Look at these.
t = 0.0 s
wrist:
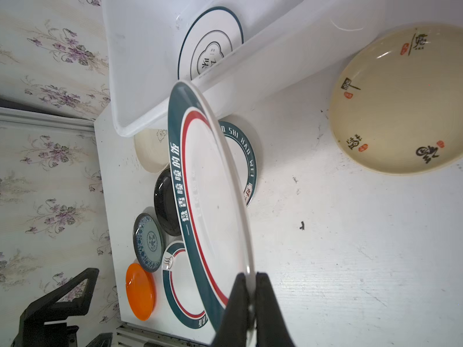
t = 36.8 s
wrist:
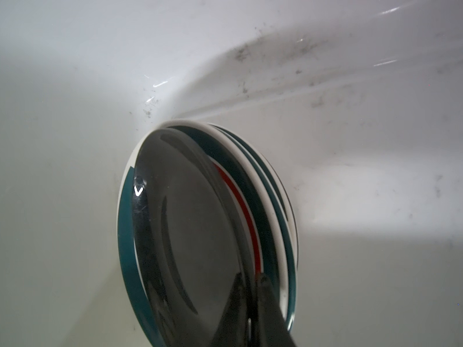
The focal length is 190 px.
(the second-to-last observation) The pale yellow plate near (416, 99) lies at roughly 199 millimeters from the camera.
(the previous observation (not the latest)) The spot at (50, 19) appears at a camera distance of 500 millimeters.
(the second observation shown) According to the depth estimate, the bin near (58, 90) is 172 millimeters from the camera.
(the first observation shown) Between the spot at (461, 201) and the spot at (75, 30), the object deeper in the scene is the spot at (75, 30).
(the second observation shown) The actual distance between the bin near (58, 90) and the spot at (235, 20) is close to 152 millimeters.
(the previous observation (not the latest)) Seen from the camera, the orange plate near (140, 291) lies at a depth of 603 millimeters.
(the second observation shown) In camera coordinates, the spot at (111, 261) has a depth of 210 millimeters.
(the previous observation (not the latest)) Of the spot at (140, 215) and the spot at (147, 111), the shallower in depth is the spot at (147, 111).
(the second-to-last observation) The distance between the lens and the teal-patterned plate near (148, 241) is 578 millimeters.
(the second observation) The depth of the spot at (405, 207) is 111 millimeters.
